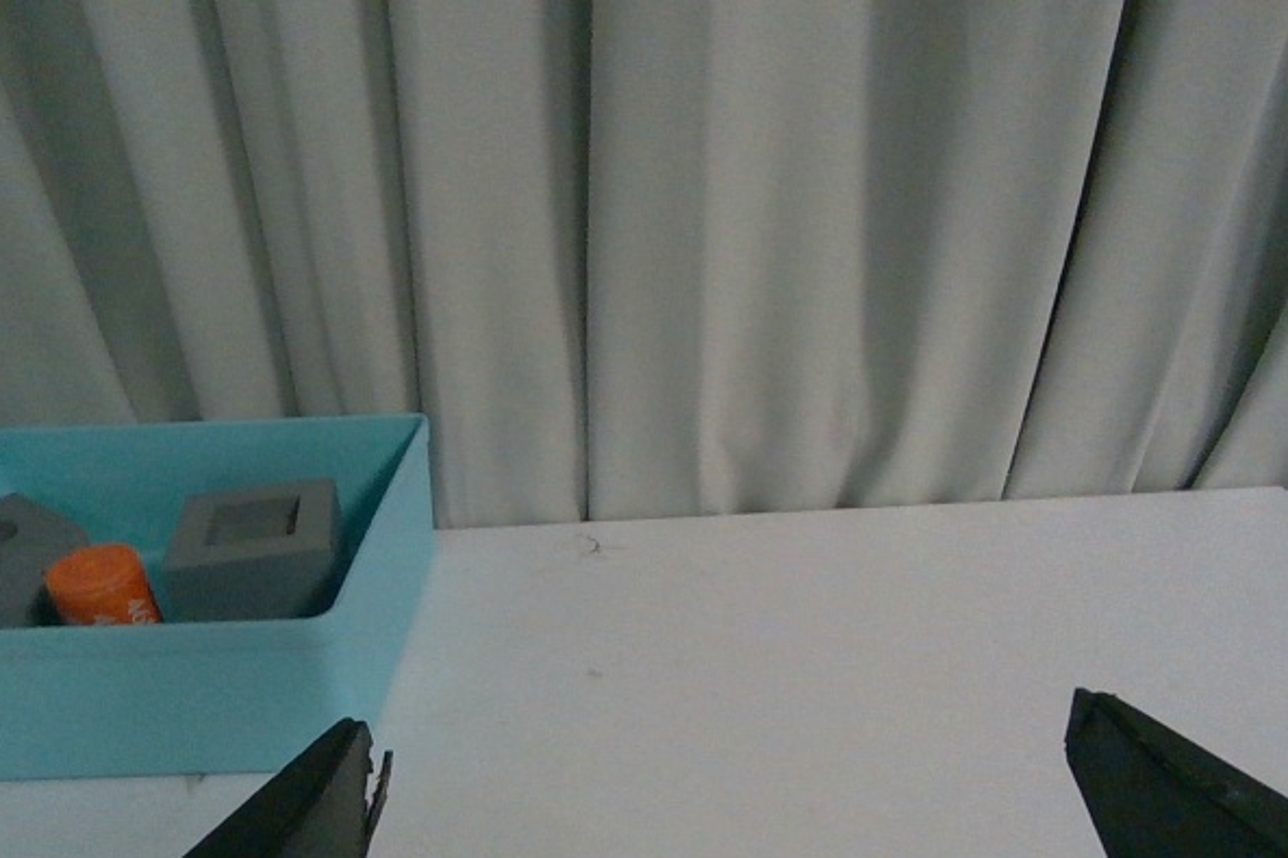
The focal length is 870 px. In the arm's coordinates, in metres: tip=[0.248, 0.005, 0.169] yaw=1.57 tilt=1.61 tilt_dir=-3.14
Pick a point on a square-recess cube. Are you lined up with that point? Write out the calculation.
Square-recess cube: pixel (255, 552)
Where the gripper would land if it went straight down: below the image
Offset right in the image ≈ -0.216 m
Offset up in the image ≈ 0.341 m
Image right, in the arm's axes = (cos(yaw), sin(yaw)) = (cos(1.57), sin(1.57)) = (0.001, 1.000)
Image up, in the arm's axes = (-sin(yaw), cos(yaw)) = (-1.000, 0.001)
Move = offset right × image right + offset up × image up = -0.216 × (0.001, 1.000) + 0.341 × (-1.000, 0.001) = (-0.341, -0.216) m
Target = tip + move = (0.248, 0.005) + (-0.341, -0.216) = (-0.093, -0.211) m
Distance to move = √((-0.341)² + (-0.216)²) = 0.404 m
Lined up (within 0.02 m)? 0.404 ≥ 0.02, so no
